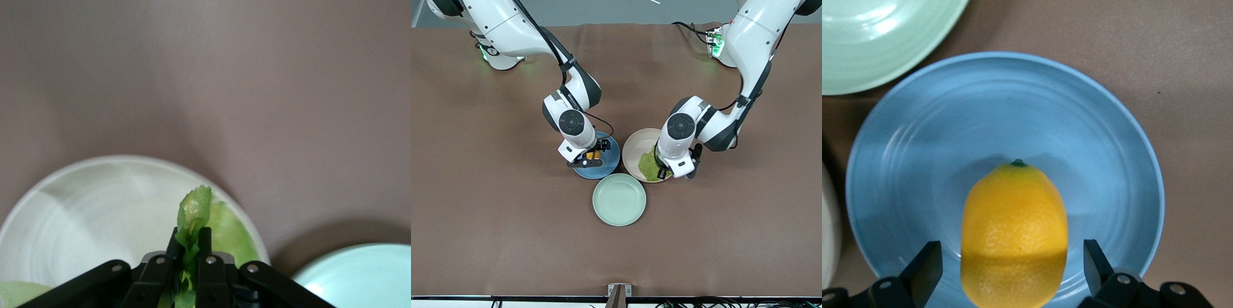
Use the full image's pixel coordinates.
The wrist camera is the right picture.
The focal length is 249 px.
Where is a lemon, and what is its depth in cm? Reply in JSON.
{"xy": [1015, 224], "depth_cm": 11.8}
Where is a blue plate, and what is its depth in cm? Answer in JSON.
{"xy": [1015, 102], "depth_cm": 14.7}
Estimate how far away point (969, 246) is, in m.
0.123
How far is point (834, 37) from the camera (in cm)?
14.2
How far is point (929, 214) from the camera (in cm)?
17.4
